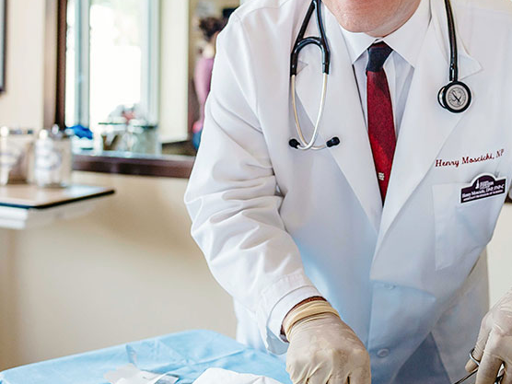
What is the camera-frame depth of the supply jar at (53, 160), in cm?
250.6
